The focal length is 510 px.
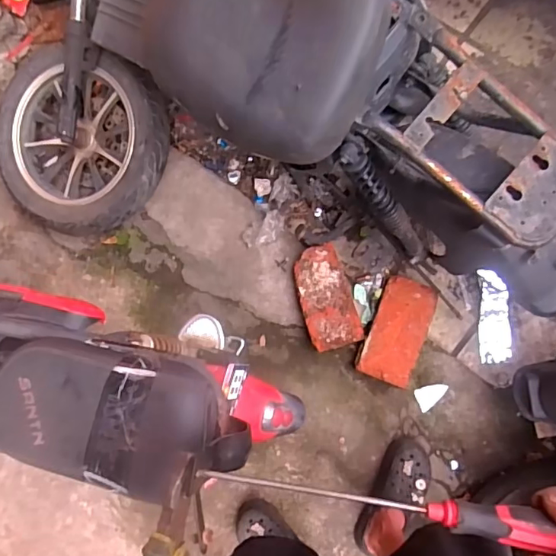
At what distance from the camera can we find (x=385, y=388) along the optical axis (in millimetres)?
1227

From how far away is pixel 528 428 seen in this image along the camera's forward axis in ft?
3.99

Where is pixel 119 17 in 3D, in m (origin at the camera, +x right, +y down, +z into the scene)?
(-0.335, -0.553, 1.081)

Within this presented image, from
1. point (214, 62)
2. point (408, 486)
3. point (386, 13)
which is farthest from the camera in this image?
point (408, 486)

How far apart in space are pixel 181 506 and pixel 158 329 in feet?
2.93

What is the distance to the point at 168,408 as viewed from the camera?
1.937ft

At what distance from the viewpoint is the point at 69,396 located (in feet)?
2.01

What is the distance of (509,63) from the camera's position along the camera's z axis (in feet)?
4.67

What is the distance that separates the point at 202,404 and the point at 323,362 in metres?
0.67

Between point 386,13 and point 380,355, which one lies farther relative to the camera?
point 380,355

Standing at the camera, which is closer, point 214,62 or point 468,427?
point 214,62

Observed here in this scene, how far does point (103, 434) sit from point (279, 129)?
1.496 ft

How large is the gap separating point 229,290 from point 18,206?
2.019 feet

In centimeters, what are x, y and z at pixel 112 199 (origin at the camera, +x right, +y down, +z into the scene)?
(-39.5, -18.6, 121.5)

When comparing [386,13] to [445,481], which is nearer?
[386,13]

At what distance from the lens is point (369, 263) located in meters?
1.20

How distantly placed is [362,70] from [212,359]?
56.8 cm

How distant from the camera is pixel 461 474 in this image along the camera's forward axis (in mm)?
1201

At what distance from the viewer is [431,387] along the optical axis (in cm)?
123.1

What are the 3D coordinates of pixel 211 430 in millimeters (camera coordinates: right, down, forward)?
(-79, 181, 602)

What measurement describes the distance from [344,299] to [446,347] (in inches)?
11.42

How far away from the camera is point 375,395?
1230mm

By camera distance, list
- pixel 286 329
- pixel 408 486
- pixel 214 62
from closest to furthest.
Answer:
1. pixel 214 62
2. pixel 408 486
3. pixel 286 329
